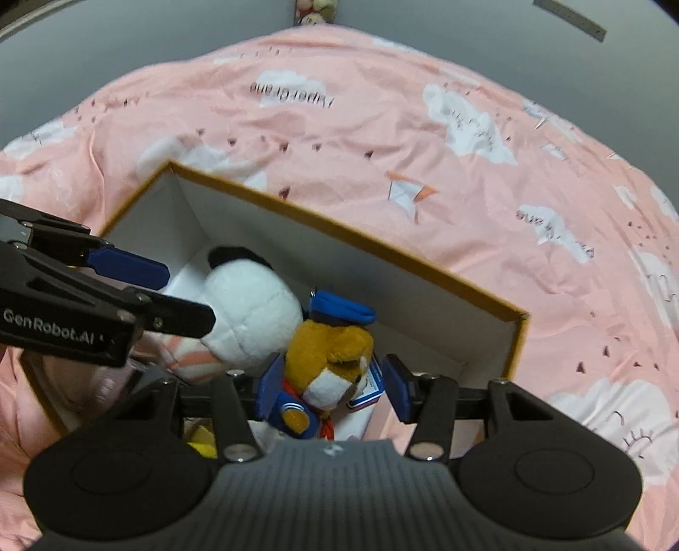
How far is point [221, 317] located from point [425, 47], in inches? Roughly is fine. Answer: Approximately 77 in.
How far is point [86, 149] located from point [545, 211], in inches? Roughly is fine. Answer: Approximately 29 in.
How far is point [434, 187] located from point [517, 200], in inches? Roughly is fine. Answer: Approximately 7 in.
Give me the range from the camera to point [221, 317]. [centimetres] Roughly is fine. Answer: Depth: 21 cm.
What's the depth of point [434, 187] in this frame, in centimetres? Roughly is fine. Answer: Close to 42 cm.
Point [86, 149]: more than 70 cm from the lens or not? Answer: No
